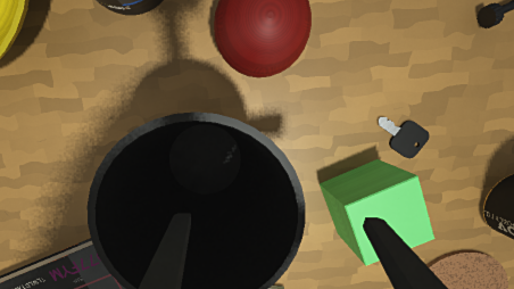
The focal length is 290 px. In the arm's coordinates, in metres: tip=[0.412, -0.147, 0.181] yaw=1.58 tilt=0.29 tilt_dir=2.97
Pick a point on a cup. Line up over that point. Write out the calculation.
Cup: at (220, 198)
Going straight down, the gripper lands at: (250, 165)
Error right in the image ≈ -0.018 m
Error up in the image ≈ -0.030 m
Image right, in the arm's axes = (cos(yaw), sin(yaw)) = (cos(1.58), sin(1.58)) = (-0.009, 1.000)
Image up, in the arm's axes = (-sin(yaw), cos(yaw)) = (-1.000, -0.009)
Move = error right × image right + error up × image up = -0.018 × (-0.009, 1.000) + (-0.030) × (-1.000, -0.009) = (0.030, -0.018) m
Target = tip + move = (0.412, -0.147) + (0.030, -0.018) = (0.442, -0.165) m
Distance to move = √(0.030² + (-0.018)²) = 0.035 m
Lined up before the move (within 0.02 m)? 0.035 ≥ 0.02, so no
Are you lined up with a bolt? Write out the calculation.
Bolt: at (494, 14)
Going straight down, the gripper lands at: (250, 165)
Error right in the image ≈ 0.158 m
Error up in the image ≈ 0.097 m
Image right, in the arm's axes = (cos(yaw), sin(yaw)) = (cos(1.58), sin(1.58)) = (-0.009, 1.000)
Image up, in the arm's axes = (-sin(yaw), cos(yaw)) = (-1.000, -0.009)
Move = error right × image right + error up × image up = 0.158 × (-0.009, 1.000) + 0.097 × (-1.000, -0.009) = (-0.098, 0.157) m
Target = tip + move = (0.412, -0.147) + (-0.098, 0.157) = (0.314, 0.010) m
Distance to move = √((-0.098)² + 0.157²) = 0.185 m
Lined up (within 0.02 m)? 0.185 ≥ 0.02, so no
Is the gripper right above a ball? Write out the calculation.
Ball: at (262, 23)
Going straight down, the gripper lands at: (250, 165)
Error right in the image ≈ 0.001 m
Error up in the image ≈ 0.079 m
Image right, in the arm's axes = (cos(yaw), sin(yaw)) = (cos(1.58), sin(1.58)) = (-0.009, 1.000)
Image up, in the arm's axes = (-sin(yaw), cos(yaw)) = (-1.000, -0.009)
Move = error right × image right + error up × image up = 0.001 × (-0.009, 1.000) + 0.079 × (-1.000, -0.009) = (-0.079, 0.000) m
Target = tip + move = (0.412, -0.147) + (-0.079, 0.000) = (0.333, -0.147) m
Distance to move = √((-0.079)² + 0.000²) = 0.079 m
Lined up (within 0.02 m)? 0.079 ≥ 0.02, so no
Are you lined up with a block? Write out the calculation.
Block: at (380, 199)
Going straight down, the gripper lands at: (250, 165)
Error right in the image ≈ 0.082 m
Error up in the image ≈ -0.019 m
Image right, in the arm's axes = (cos(yaw), sin(yaw)) = (cos(1.58), sin(1.58)) = (-0.009, 1.000)
Image up, in the arm's axes = (-sin(yaw), cos(yaw)) = (-1.000, -0.009)
Move = error right × image right + error up × image up = 0.082 × (-0.009, 1.000) + (-0.019) × (-1.000, -0.009) = (0.018, 0.082) m
Target = tip + move = (0.412, -0.147) + (0.018, 0.082) = (0.430, -0.065) m
Distance to move = √(0.018² + 0.082²) = 0.084 m
Lined up (within 0.02 m)? 0.084 ≥ 0.02, so no
